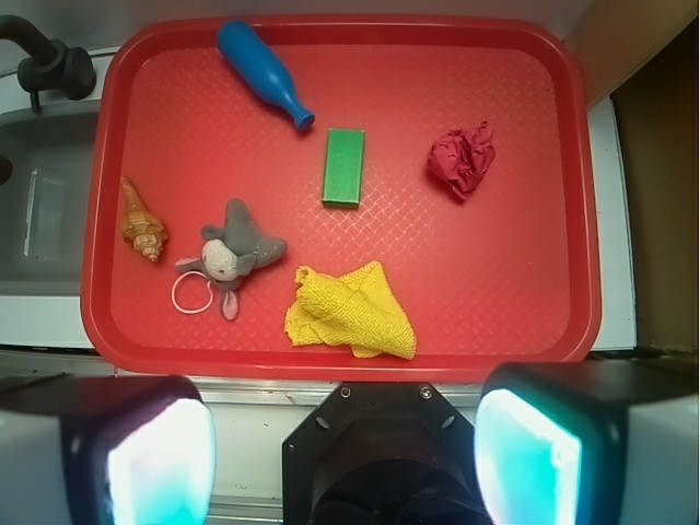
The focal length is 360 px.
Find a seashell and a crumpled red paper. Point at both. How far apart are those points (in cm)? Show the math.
Seashell: at (143, 222), depth: about 27.4 cm
Crumpled red paper: at (463, 160), depth: about 27.2 cm
Difference in the image plane: about 25.0 cm
Depth difference = 27.4 - 27.2 = 0.2 cm
Total distance = sqrt(difference in the image plane^2 + depth difference^2) = sqrt(25.0^2 + 0.2^2) = 25.0 cm
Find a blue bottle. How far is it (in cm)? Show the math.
Location: (264, 74)
Edge pixels: (252, 88), (282, 62)
Apparent span = sqrt((282 - 252)^2 + (88 - 62)^2) = 40 px
Actual span: about 3.3 cm
Distance = focal length * actual span / apparent span = 360 * 3.3 / 40 = 29.7 cm
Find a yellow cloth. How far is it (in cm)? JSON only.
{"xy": [351, 308], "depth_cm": 25.0}
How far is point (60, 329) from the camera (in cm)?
30.2
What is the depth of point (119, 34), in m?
0.318
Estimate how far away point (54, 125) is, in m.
0.321
